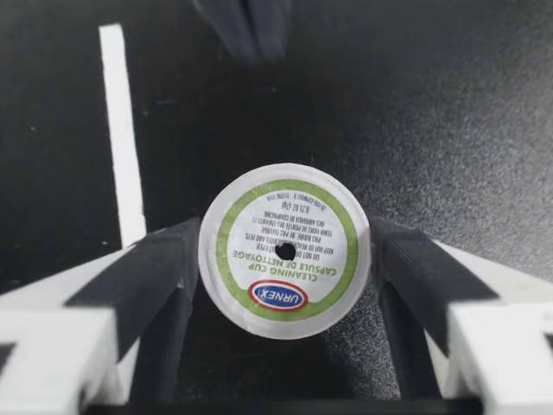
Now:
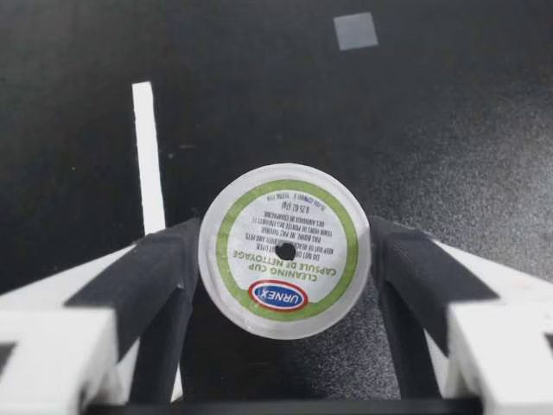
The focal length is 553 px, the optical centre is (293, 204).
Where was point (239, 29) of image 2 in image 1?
out of view
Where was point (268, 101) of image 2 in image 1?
[260, 47]
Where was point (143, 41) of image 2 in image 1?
out of view
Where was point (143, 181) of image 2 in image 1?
[114, 144]
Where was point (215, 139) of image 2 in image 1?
[198, 93]
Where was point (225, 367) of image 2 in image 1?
[214, 358]
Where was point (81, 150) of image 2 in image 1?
[41, 107]
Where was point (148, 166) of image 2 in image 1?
[120, 125]
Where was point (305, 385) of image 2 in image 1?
[305, 378]
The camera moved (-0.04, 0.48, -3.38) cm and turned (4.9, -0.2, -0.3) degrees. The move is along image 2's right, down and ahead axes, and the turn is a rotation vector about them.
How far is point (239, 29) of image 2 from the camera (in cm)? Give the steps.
Match in image 1: out of view, so can't triangulate
Depth by eye ≈ 25.8 cm
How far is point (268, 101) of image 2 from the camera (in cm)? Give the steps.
Match in image 1: (260, 47)
Lens distortion: small
Without the rotation = (260, 47) rotated by (-4.9, 0.2, 0.3) degrees = (263, 97)
Disparity in x = 263 - 268 = -5 px, too small to triangulate
Depth by eye ≈ 24.8 cm
